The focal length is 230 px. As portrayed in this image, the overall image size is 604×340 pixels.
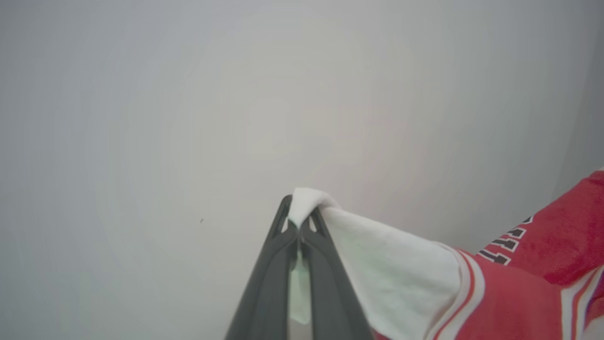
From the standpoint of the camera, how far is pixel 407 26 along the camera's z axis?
0.398 meters

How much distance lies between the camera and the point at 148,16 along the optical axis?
306 mm
